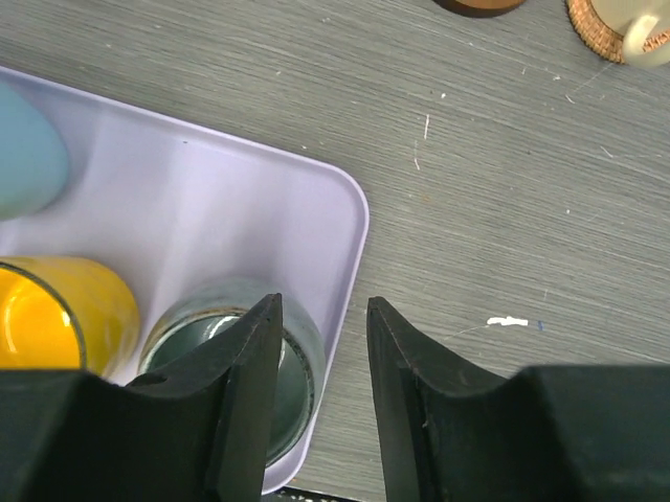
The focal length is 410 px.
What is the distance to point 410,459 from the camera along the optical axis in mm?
70

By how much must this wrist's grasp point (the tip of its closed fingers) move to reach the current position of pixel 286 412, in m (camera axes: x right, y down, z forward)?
(-0.018, 0.057, 0.047)

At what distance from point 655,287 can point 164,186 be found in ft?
1.186

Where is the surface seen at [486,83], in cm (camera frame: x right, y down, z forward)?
(11.0, -12.1, 28.5)

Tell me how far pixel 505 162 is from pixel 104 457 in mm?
302

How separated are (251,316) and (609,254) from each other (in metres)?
0.296

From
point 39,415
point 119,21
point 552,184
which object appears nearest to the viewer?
point 39,415

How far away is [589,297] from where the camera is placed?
11.90 inches

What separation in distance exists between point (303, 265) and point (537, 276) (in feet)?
0.558

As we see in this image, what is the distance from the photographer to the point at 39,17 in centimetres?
24.8

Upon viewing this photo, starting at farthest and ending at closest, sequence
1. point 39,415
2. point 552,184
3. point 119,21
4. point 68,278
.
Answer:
point 552,184
point 119,21
point 68,278
point 39,415

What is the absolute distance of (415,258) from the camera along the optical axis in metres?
0.284

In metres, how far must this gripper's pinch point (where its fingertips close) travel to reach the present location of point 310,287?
0.125

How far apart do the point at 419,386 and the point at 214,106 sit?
0.244 m

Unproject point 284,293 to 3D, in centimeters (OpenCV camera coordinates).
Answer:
(-3.0, 2.5, 27.2)

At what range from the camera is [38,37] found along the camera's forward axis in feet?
0.815

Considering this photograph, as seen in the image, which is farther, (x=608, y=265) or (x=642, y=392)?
(x=608, y=265)

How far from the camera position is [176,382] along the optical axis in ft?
0.233

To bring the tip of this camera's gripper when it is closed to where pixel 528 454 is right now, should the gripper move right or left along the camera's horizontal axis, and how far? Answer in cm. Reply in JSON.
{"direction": "right", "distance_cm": 2.0}

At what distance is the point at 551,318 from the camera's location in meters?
0.299

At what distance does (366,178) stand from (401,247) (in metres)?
0.053

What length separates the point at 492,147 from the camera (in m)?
0.288

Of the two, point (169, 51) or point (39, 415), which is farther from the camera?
point (169, 51)

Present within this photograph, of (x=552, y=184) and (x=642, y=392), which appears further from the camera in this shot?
(x=552, y=184)

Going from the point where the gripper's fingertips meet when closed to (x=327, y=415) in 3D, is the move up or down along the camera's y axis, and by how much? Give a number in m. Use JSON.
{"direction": "down", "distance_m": 0.092}

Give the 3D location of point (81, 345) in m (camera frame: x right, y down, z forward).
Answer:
(-0.108, 0.039, 0.177)

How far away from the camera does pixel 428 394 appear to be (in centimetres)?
6.2
